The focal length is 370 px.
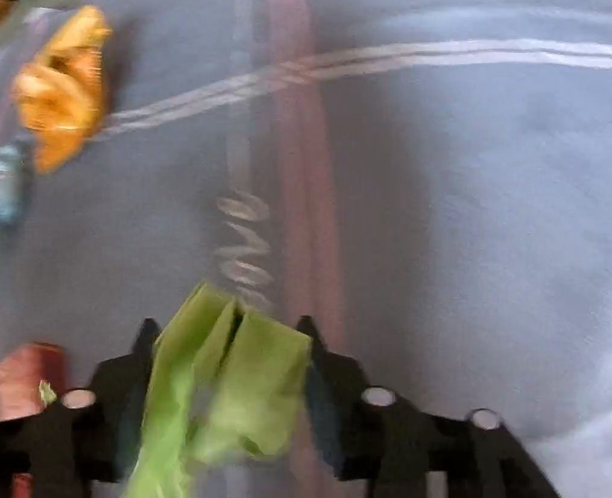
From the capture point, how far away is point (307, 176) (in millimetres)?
191

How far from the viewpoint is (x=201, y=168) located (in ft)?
0.68

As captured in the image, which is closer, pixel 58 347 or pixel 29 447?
pixel 29 447

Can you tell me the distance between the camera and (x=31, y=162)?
0.837 ft

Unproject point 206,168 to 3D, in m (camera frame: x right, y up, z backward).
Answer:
(-0.057, 0.047, -0.207)

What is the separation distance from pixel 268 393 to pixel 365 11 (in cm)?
25.2

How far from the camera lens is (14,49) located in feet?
1.18

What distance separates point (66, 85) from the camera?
0.22m

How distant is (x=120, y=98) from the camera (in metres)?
0.25

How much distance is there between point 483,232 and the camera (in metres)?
0.16

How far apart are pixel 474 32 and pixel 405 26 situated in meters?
0.05

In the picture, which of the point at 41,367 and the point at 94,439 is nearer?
the point at 94,439

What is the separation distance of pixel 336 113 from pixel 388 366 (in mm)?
135

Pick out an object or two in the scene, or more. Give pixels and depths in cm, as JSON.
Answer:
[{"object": "crumpled green wrapper", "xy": [230, 385], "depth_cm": 10.3}, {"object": "orange wrapper", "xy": [64, 89], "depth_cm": 22.0}, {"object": "bedspread", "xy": [477, 203], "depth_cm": 16.6}]

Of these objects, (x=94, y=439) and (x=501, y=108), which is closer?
(x=94, y=439)

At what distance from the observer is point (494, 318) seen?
0.15 m

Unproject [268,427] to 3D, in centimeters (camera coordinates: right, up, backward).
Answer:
(-1.0, -5.5, -10.5)

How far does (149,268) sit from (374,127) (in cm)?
14.5
